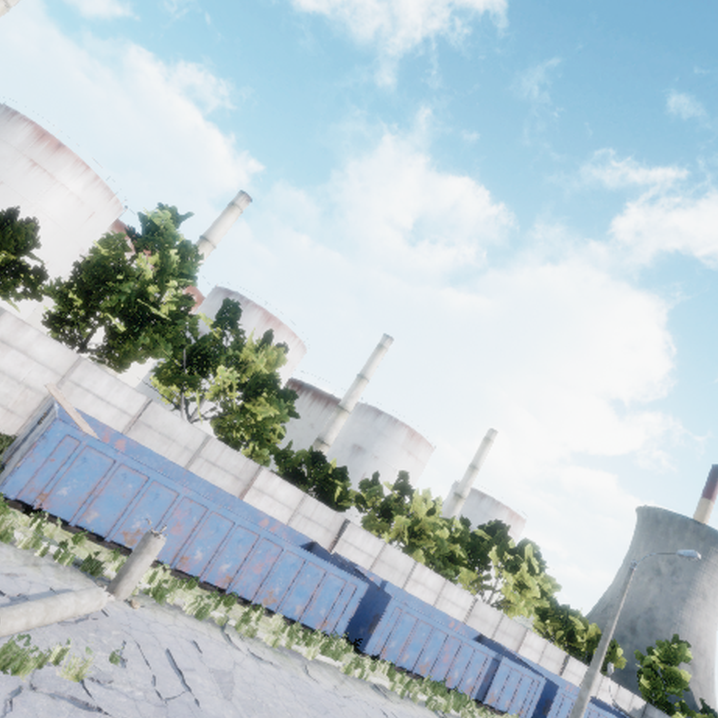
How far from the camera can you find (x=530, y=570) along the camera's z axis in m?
37.8

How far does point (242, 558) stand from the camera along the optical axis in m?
15.7

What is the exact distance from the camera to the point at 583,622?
40312 millimetres

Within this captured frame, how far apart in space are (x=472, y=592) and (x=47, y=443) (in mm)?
34594

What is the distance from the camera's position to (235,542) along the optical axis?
1557 cm

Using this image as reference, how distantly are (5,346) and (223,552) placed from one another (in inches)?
422

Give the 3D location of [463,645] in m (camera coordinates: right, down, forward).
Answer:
(4.45, 12.08, 21.04)

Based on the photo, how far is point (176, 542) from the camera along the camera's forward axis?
48.0ft

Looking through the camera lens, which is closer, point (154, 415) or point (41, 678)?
point (41, 678)

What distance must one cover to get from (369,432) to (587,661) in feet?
110

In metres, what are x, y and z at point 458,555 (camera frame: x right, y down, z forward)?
(7.37, 14.35, 36.35)

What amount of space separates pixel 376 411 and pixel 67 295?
4895 cm

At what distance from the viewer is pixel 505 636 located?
3297 centimetres

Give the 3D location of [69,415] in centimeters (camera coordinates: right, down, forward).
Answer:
(-883, 172, 1576)

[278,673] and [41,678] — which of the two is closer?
[41,678]

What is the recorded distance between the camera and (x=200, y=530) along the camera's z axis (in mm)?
14965

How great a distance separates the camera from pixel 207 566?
1511cm

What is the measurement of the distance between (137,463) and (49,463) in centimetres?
202

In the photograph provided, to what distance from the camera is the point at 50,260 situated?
4567 cm

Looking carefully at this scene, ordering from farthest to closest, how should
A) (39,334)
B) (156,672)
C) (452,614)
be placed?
1. (452,614)
2. (39,334)
3. (156,672)

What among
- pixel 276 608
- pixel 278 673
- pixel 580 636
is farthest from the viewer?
pixel 580 636

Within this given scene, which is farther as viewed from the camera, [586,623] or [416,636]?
[586,623]

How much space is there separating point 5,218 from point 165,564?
655 inches
